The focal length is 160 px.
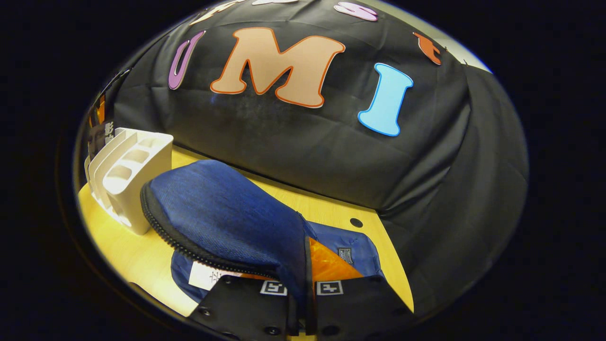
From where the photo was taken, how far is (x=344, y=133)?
1.504ft

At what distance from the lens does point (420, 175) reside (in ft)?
1.691

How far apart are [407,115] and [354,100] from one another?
0.214 metres

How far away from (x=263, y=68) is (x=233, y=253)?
492 mm

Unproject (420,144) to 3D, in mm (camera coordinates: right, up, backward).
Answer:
(459, 136, -457)

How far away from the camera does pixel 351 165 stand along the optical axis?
0.509 m

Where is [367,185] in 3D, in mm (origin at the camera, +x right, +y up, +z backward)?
(243, -47, -546)

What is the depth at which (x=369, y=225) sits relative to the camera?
0.499 meters

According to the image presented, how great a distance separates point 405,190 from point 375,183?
0.168 meters

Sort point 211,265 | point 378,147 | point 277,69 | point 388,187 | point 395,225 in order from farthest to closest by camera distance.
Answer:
point 395,225 → point 388,187 → point 378,147 → point 277,69 → point 211,265

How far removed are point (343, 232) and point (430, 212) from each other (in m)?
0.638

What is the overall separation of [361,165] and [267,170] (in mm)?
336

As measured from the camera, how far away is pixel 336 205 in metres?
0.577

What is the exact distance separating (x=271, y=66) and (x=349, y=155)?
415 millimetres

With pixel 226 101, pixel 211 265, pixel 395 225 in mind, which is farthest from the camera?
pixel 395 225

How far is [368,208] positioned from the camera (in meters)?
0.634

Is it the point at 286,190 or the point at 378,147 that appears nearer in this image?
the point at 378,147

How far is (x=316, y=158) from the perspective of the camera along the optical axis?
50.2cm

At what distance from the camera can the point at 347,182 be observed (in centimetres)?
54.1

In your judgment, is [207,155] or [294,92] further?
[207,155]

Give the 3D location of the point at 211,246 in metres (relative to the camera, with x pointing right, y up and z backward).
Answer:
(-0.052, -0.046, -0.066)

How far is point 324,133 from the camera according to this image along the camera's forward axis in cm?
46.1

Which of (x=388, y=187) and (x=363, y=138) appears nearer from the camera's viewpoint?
(x=363, y=138)
